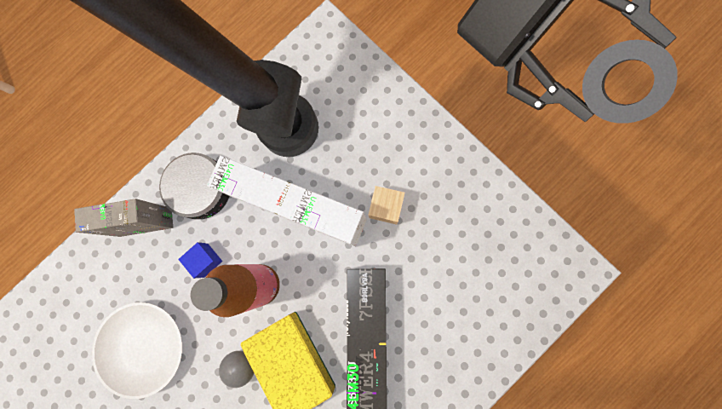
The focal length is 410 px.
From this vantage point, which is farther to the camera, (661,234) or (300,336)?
(661,234)

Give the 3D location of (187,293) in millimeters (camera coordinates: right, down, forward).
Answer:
(-228, 117, 546)

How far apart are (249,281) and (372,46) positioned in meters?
0.36

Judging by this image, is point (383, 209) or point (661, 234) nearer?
point (383, 209)

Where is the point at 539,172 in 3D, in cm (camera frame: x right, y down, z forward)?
(55.0, -9.8, 127.8)

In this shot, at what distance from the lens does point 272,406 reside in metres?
0.48

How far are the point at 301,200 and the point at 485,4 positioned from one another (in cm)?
26.3

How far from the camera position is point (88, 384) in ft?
1.76

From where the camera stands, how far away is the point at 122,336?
53.8 cm

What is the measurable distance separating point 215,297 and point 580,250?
43.7cm

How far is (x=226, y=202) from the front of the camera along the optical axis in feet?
1.82

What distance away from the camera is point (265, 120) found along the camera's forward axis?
437 millimetres

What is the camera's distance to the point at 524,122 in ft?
4.28

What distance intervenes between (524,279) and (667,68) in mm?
305

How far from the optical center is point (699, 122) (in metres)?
1.27

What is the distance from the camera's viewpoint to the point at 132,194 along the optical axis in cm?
56.9

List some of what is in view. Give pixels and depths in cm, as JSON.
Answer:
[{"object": "cube", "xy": [200, 260], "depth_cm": 51.9}, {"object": "can", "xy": [191, 187], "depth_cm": 53.0}, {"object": "ball", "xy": [235, 370], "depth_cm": 48.8}, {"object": "bowl", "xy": [136, 350], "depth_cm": 53.5}]

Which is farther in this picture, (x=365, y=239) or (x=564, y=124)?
(x=564, y=124)
